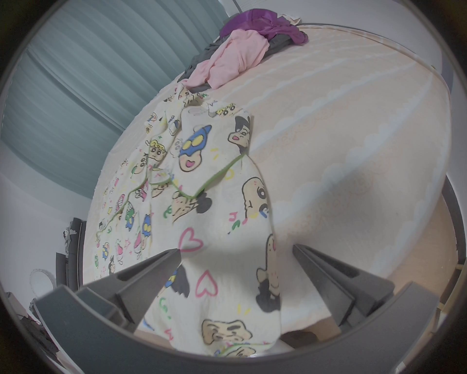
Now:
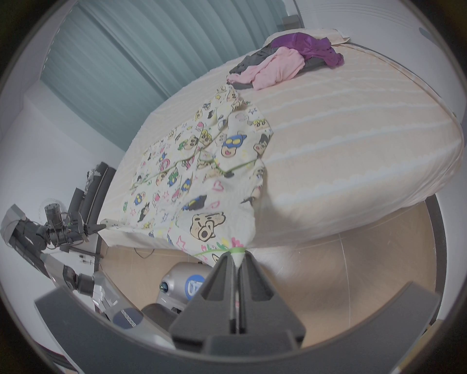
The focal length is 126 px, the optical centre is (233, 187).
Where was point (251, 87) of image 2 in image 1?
[207, 87]
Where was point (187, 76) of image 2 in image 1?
[138, 104]
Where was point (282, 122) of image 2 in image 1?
[280, 118]
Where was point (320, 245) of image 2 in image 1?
hidden
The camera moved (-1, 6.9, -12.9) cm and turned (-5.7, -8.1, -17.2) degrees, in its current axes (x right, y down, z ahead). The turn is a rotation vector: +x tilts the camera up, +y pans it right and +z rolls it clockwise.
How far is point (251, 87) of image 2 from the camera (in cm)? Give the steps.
Same point in image 1: (207, 87)
Lens distortion: too large to triangulate
Depth by eye ≈ 38.2 cm
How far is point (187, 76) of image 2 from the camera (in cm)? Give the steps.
Same point in image 1: (138, 104)
Lens distortion: too large to triangulate
Depth by eye ≈ 117.2 cm
